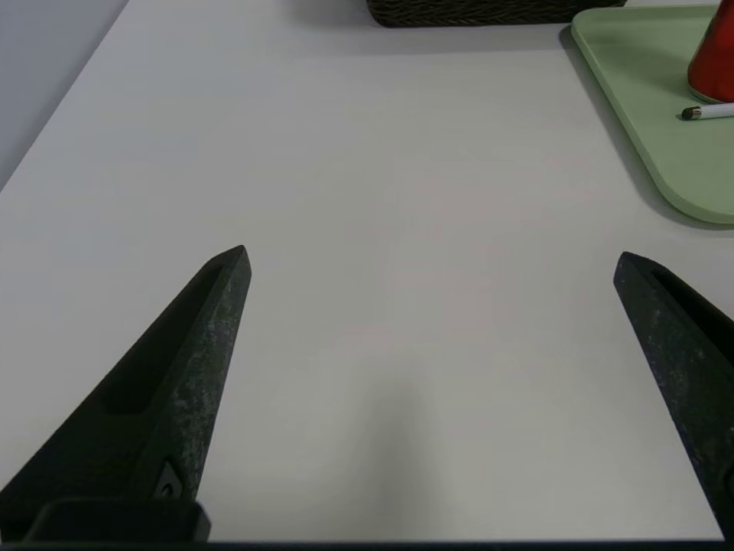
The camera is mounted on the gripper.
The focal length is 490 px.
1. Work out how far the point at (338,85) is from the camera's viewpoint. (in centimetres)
Maybe 39.7 cm.
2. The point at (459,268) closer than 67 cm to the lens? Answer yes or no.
Yes.
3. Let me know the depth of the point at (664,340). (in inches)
3.9 in, roughly.
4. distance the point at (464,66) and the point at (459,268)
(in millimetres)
The distance is about 218 mm.
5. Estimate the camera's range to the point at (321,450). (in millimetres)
Approximately 215 mm.
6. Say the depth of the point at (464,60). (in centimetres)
Maybe 41.3 cm.
